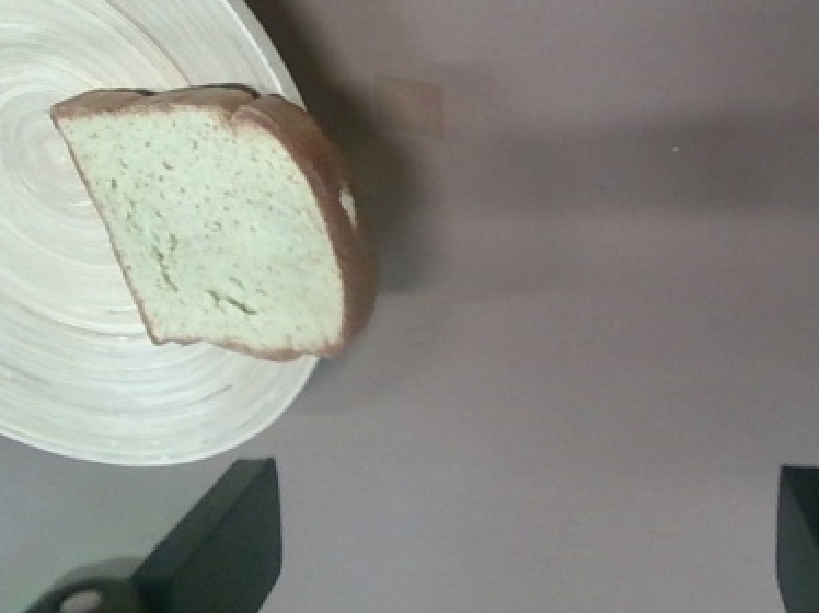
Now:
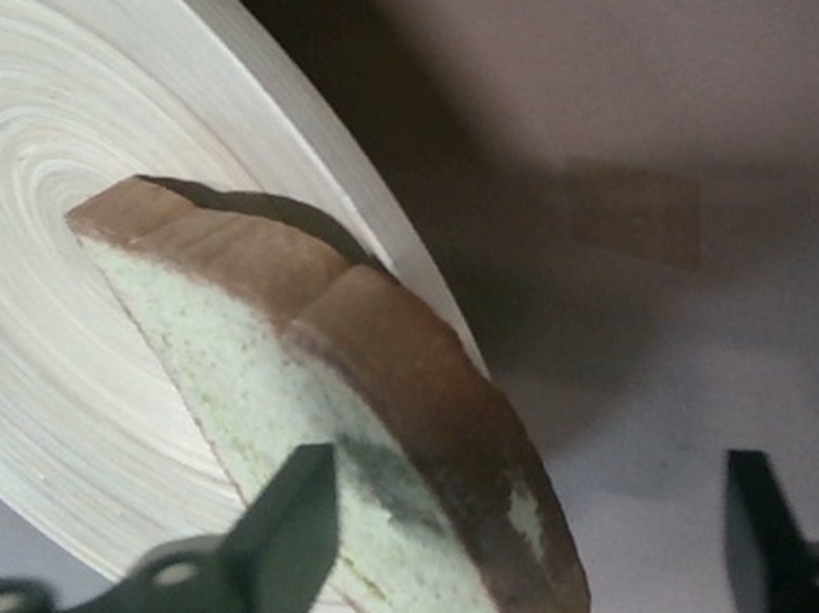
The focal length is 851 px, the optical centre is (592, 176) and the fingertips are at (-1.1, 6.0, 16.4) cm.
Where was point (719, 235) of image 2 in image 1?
[452, 116]
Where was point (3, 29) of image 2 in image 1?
out of view
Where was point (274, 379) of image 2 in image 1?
[214, 159]
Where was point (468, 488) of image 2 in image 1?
[322, 182]
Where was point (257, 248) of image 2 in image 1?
[206, 92]
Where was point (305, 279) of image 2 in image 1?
[241, 98]
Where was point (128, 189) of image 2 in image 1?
[92, 94]
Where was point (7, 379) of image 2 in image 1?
out of view
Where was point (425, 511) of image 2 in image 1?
[299, 201]
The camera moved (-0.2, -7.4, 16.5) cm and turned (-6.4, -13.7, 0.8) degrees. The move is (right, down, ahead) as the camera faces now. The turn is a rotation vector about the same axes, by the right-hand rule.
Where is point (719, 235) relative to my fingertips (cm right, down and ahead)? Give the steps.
Match in image 1: (452, 116)
Lens distortion: small
Without the rotation = (452, 116) rotated by (6.4, 13.7, -0.8) degrees = (655, 21)
Shift in y = 21 - 235 = -214 px
Pixels from centre = 21 - 176 = -155 px
Depth = (focal length * move down - pixels from centre * move ahead) / shift = (851 * (-7.4) - (-155) * 16.5) / (-214) = (-6297.4 - (-2557.5)) / (-214) = -3739.9 / (-214) = 17.5 cm
Right of the camera = (x - centre x) * depth / focal length = (719 - 592) * 17.5 / 851 = 2.6 cm
Down from the camera = (y - centre y) * depth / focal length = (235 - 176) * 17.5 / 851 = 1.2 cm
From the fingertips = (right, down, depth) - fingertips = (2.6, 1.2, 17.5) - (-1.1, 6.0, 16.4) = (3.7, -4.8, 1.1) cm
Between the fingers? no
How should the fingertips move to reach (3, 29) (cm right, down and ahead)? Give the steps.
Match in image 1: out of view, so can't triangulate
Depth by eye ~ 20.7 cm
Right of the camera ~ -14.5 cm
Down from the camera ~ -3.6 cm
From the fingertips = (right, down, depth) - fingertips = (-14.5, -3.6, 20.7) - (-1.1, 6.0, 16.4) = (-13.4, -9.6, 4.3) cm
Between the fingers? no
